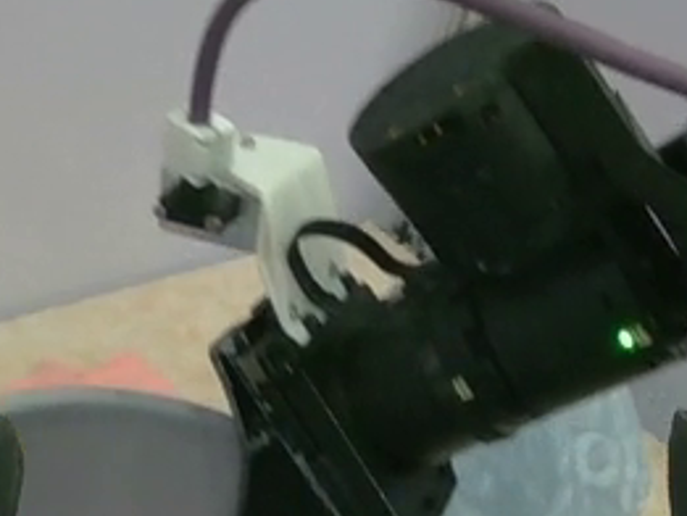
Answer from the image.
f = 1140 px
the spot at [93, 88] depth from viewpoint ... 34.2 in.
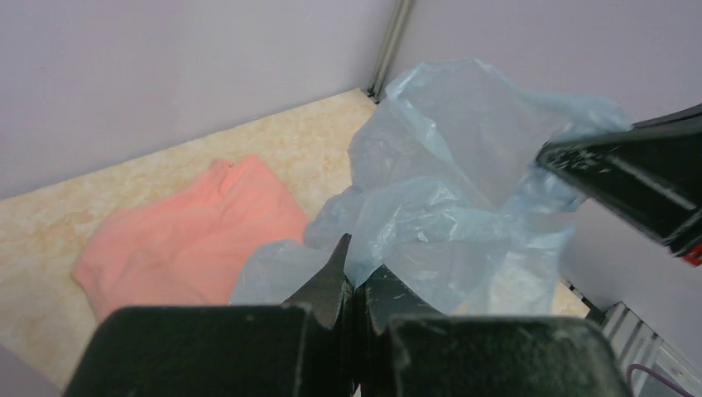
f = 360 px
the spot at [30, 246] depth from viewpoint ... 19.5 in.
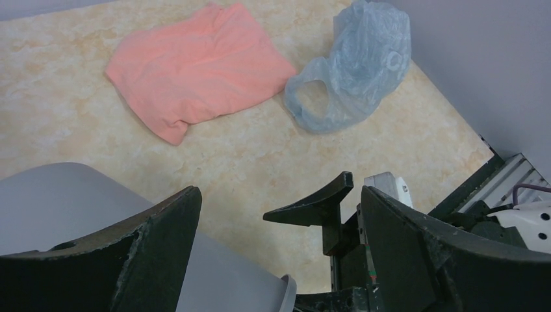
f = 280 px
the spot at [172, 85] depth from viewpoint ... 19.7 in.
